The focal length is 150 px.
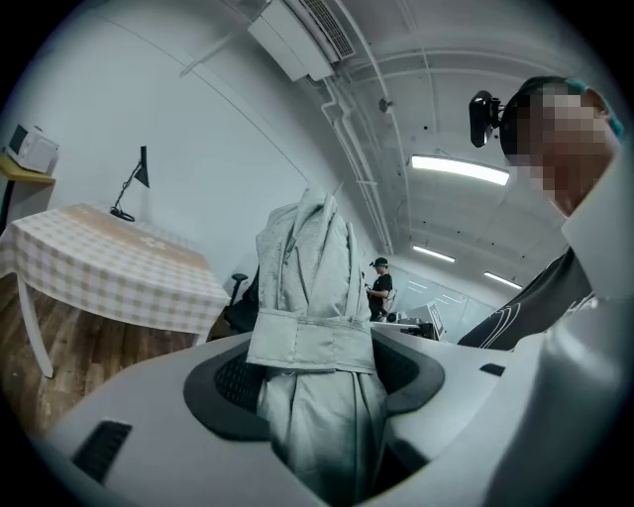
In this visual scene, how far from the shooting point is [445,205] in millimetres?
2747

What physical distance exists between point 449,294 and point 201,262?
5.396 m

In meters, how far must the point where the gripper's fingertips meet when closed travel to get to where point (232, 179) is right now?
1.691

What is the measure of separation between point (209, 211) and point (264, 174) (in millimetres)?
726

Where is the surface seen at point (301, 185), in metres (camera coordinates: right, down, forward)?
(-0.211, -0.968, 1.986)

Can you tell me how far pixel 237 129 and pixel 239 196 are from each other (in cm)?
71.0

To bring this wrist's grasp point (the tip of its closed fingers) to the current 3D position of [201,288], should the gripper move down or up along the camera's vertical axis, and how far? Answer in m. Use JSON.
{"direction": "down", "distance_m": 0.100}

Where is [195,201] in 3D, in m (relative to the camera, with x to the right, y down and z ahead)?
(-1.123, -0.491, 1.123)

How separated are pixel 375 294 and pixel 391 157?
105.95 inches

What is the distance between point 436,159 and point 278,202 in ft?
6.517

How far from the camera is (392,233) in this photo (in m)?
4.150

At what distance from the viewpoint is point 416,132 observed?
1.638 meters

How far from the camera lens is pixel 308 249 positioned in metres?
0.099

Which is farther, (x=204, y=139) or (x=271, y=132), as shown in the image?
(x=271, y=132)

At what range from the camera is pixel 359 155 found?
1.802 m

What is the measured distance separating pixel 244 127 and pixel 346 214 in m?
2.321

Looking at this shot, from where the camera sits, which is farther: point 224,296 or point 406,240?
point 406,240

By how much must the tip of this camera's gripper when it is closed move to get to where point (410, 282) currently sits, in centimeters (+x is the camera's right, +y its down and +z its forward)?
(291.6, 83.5, 406.0)

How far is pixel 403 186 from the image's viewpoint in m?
3.082

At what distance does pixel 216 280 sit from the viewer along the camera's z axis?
0.733 meters

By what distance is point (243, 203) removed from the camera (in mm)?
1485

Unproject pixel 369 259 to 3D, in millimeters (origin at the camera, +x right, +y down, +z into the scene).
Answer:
(1706, 185, 4714)

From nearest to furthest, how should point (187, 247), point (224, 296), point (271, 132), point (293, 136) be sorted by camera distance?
point (224, 296), point (187, 247), point (271, 132), point (293, 136)

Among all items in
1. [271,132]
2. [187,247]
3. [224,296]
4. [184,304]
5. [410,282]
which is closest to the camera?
[184,304]

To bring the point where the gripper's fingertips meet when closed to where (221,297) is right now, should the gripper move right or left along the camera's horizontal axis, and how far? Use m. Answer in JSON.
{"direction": "left", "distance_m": 0.443}

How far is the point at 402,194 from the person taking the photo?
3.303 m

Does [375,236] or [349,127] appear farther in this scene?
[375,236]
